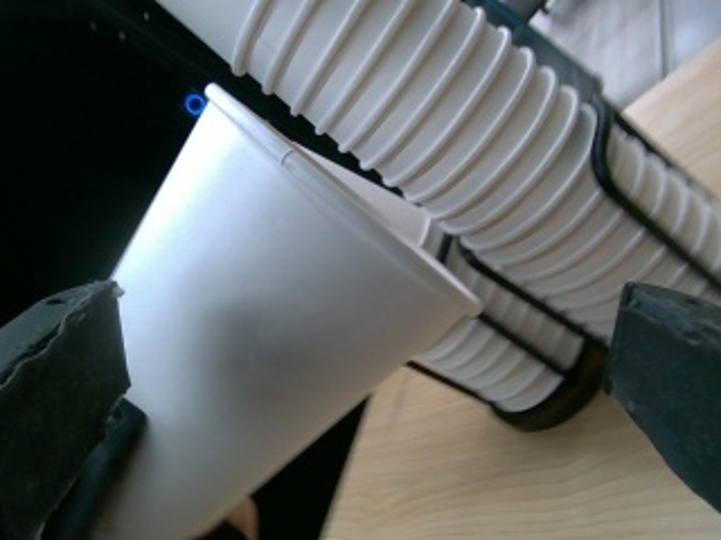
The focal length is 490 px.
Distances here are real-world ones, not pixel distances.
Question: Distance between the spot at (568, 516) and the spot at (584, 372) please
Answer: 0.083 m.

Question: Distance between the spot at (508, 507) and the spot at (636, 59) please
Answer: 2.204 m.

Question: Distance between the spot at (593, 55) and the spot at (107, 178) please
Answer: 2.277 m.

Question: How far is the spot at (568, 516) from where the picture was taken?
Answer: 0.277 m.

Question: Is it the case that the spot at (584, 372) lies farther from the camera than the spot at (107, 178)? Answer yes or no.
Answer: No.

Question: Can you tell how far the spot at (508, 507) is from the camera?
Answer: 0.319 m.

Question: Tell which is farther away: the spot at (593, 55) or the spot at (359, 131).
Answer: The spot at (593, 55).

